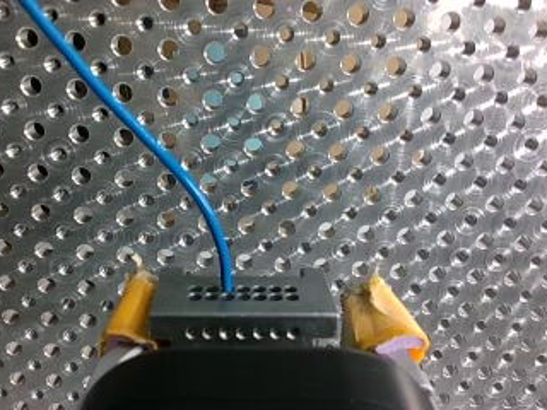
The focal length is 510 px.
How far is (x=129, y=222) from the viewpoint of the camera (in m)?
0.286

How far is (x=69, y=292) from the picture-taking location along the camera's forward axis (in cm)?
29.2

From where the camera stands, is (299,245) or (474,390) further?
(474,390)

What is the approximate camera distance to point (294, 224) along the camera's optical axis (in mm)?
289

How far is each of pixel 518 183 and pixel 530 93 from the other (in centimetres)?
4.9

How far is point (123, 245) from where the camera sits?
0.945 feet

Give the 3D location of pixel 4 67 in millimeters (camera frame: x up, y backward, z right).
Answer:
(69, -254, -134)

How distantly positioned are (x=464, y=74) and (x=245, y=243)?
0.144 m

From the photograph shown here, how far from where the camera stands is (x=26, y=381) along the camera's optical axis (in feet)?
1.004

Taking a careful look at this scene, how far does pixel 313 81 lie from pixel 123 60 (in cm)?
9.6

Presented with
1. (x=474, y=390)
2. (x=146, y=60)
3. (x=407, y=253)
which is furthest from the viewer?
(x=474, y=390)

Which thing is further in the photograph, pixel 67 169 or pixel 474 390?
pixel 474 390

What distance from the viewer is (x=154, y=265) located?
0.965ft

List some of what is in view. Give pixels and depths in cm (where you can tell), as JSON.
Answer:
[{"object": "bench", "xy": [484, 128], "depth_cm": 27.7}, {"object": "cable", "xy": [149, 139]}, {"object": "connector", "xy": [241, 313]}]

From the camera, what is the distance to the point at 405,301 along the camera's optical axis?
12.13 inches

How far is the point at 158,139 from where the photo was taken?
270mm

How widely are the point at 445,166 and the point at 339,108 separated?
6.7 cm

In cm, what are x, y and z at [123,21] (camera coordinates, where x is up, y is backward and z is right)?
(9.0, -25.2, -7.3)
